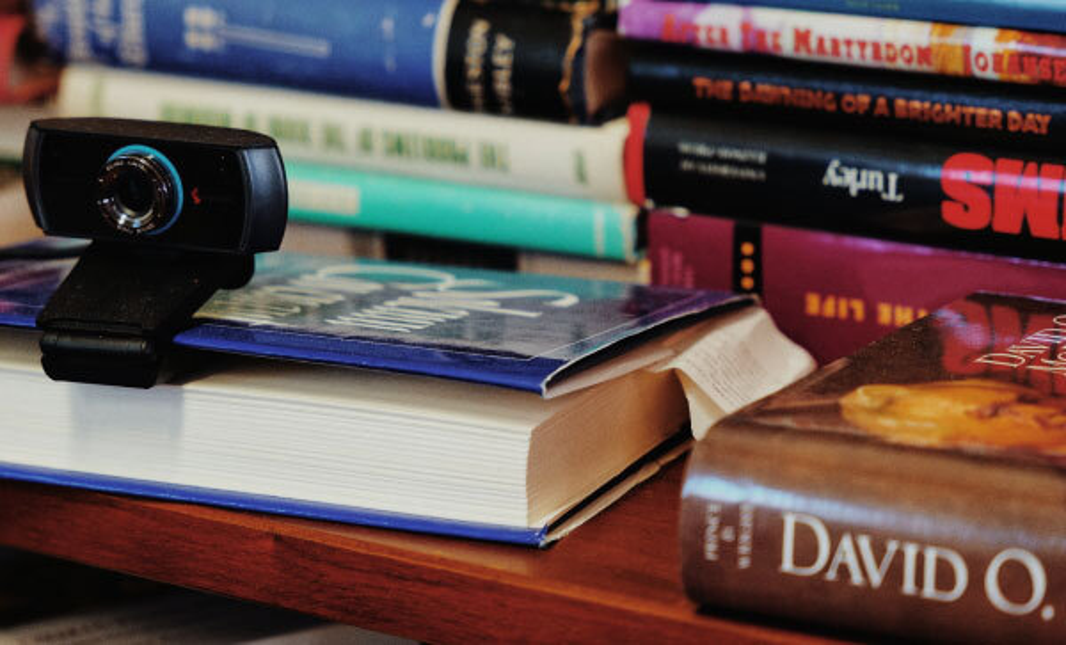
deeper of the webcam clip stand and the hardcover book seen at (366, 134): the hardcover book
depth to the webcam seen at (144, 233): 662 mm
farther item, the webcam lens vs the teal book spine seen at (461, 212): the teal book spine
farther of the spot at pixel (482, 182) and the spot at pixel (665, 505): the spot at pixel (482, 182)
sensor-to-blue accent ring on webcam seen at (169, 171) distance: 656 mm
